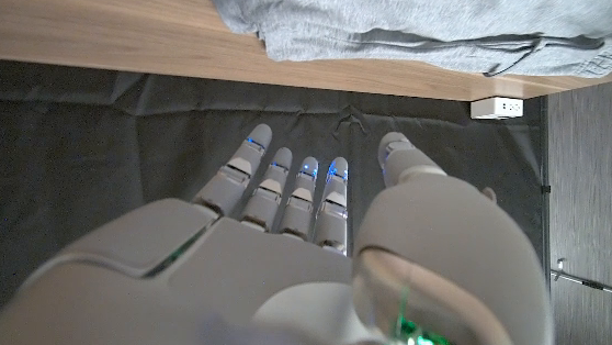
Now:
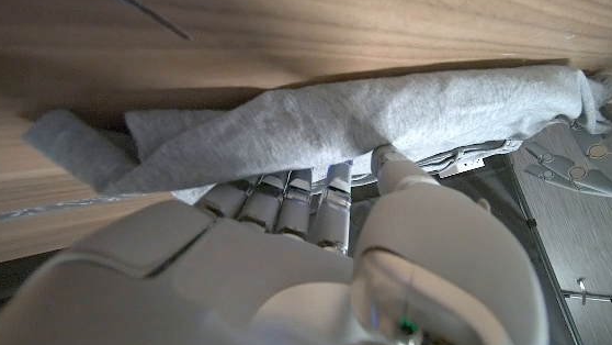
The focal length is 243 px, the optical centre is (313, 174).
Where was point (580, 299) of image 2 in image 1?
[554, 276]
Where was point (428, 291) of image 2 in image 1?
moved
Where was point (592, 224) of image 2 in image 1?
[597, 214]
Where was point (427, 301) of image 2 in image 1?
moved
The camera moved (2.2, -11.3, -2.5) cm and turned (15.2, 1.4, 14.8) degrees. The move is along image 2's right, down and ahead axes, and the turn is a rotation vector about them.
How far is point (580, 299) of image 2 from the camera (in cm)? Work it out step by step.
In image 1: (554, 276)
Lens distortion: small, but non-square pixels can throw off triangulation
Depth by eye ~ 143.8 cm
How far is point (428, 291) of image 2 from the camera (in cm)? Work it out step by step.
In image 1: it moved, so can't triangulate
Depth by eye ~ 4.8 cm
